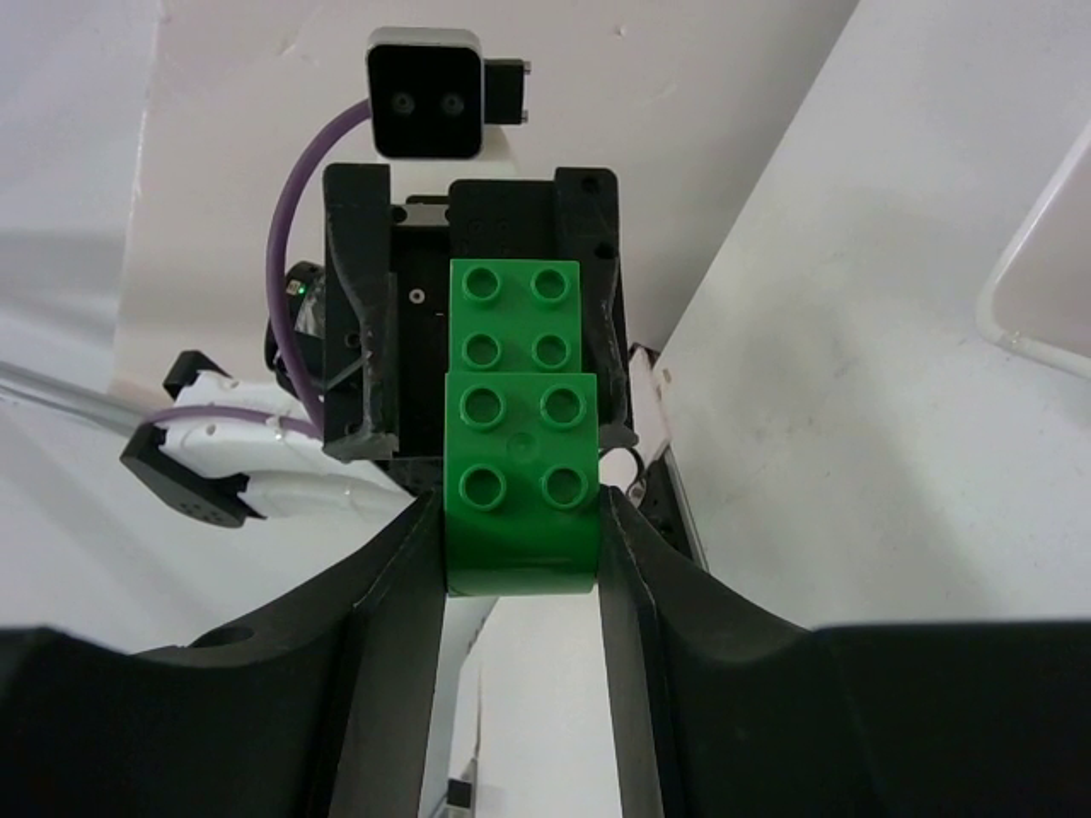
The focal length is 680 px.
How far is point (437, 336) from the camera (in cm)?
23.7
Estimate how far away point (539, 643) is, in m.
0.749
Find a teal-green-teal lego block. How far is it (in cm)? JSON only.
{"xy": [520, 447], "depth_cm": 13.9}
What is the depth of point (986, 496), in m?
0.273
